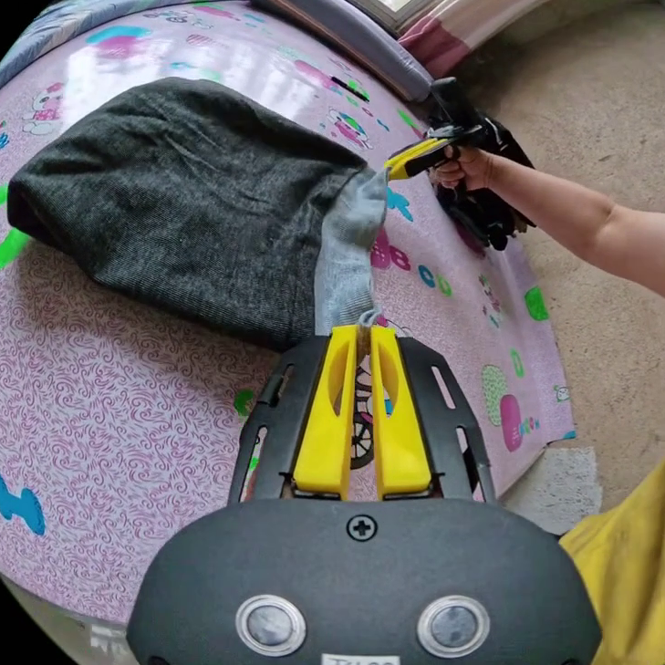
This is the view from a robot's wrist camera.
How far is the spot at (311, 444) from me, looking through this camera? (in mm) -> approximately 73 millimeters
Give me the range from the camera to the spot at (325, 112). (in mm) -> approximately 355 millimeters
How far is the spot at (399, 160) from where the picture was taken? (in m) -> approximately 0.236 meters
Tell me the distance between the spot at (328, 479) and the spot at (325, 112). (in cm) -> approximately 51.1 centimeters
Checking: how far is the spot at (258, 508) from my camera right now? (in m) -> approximately 0.051 meters
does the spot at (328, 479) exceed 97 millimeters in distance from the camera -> no
